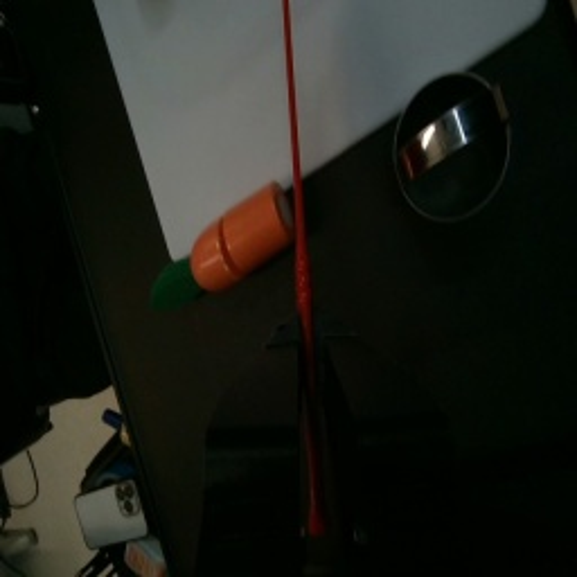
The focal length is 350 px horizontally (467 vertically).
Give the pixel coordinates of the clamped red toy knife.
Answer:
(303, 262)

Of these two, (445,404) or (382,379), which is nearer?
(382,379)

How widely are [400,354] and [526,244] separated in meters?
0.085

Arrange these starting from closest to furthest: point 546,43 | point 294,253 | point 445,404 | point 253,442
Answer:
point 253,442 → point 546,43 → point 445,404 → point 294,253

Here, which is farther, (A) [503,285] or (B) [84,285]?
(B) [84,285]

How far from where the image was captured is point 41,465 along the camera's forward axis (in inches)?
54.51

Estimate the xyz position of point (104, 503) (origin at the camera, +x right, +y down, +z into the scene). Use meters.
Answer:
(-0.201, 0.174, 0.377)

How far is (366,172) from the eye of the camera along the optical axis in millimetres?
221

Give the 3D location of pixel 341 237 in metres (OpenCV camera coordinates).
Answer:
(0.033, -0.025, 0.232)

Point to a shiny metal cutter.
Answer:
[449,152]

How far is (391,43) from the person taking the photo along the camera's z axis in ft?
0.673

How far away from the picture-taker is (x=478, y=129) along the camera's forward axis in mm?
149

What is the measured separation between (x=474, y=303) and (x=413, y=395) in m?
0.148

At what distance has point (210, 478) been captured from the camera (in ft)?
0.229

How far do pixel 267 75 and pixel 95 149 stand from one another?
174 mm

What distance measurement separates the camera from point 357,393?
8.4cm

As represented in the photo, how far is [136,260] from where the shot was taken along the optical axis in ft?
1.003

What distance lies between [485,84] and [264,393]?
150mm

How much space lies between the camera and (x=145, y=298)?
0.306m
